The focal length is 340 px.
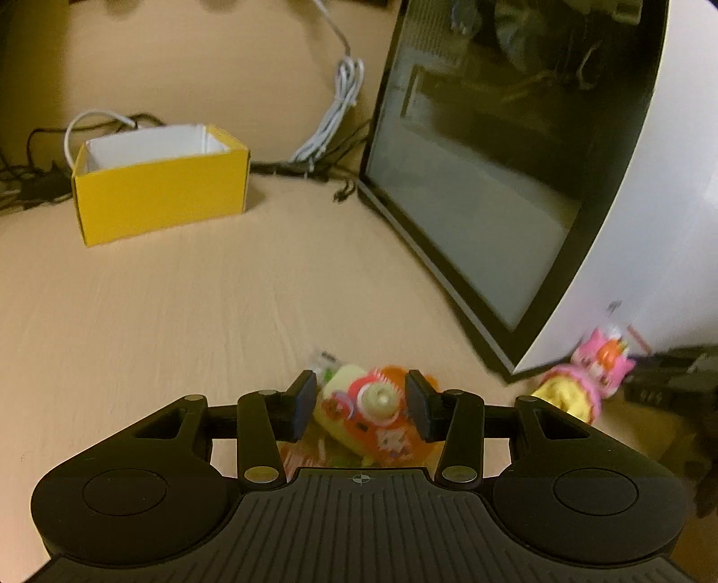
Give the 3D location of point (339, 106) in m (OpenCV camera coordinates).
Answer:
(-0.014, -0.254, 0.395)

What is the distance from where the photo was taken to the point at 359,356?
0.771ft

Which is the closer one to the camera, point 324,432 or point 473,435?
point 473,435

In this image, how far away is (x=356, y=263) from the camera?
32.5 centimetres

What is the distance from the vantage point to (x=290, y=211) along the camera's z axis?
37.6cm

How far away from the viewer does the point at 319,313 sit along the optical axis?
0.261 m

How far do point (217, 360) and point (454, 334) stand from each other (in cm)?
18.9

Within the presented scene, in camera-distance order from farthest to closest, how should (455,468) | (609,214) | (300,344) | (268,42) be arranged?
(268,42), (300,344), (609,214), (455,468)

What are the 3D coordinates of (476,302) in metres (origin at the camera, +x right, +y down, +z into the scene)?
(0.102, 0.003, 0.261)

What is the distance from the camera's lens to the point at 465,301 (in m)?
0.272

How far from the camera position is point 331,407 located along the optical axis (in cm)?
17.1

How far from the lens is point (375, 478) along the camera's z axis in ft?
0.196

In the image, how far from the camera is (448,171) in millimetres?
283

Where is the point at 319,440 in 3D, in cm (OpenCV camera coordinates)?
(-1.6, 7.4, 16.7)

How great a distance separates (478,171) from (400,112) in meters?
0.150

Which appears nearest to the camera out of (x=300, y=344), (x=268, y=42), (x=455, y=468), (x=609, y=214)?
(x=455, y=468)

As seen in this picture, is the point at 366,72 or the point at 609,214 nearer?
the point at 609,214

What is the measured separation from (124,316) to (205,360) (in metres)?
0.075

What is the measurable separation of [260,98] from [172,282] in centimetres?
28.6

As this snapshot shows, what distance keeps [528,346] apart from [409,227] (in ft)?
0.597

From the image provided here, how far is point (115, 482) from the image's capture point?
0.048m

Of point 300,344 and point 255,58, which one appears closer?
point 300,344

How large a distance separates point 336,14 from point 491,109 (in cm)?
27.7
